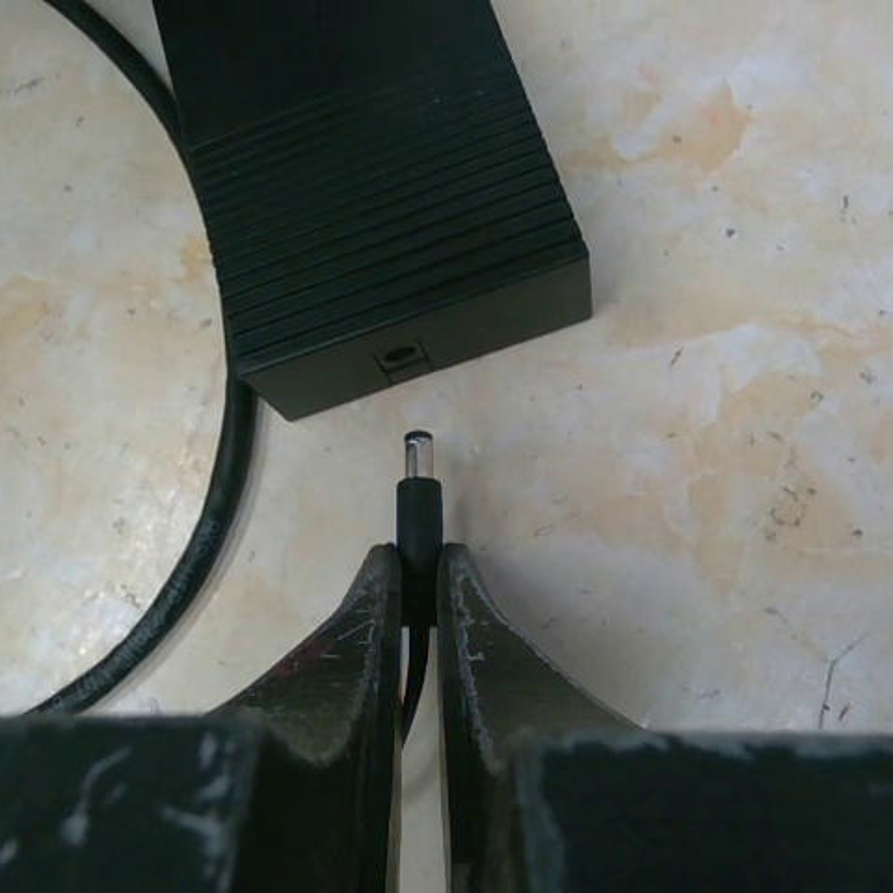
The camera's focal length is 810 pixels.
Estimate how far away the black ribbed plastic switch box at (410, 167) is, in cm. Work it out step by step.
Physical size: about 6.5 cm
Edge pixels: (204, 214), (541, 139)
Size in the image = sqrt((541 - 204)^2 + (214 - 139)^2) = 345 px
Depth = focal length * physical size / size in the image = 810 * 6.5 / 345 = 15.3 cm
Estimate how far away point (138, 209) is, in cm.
18.7
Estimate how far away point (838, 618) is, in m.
0.14
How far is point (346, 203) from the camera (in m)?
0.15
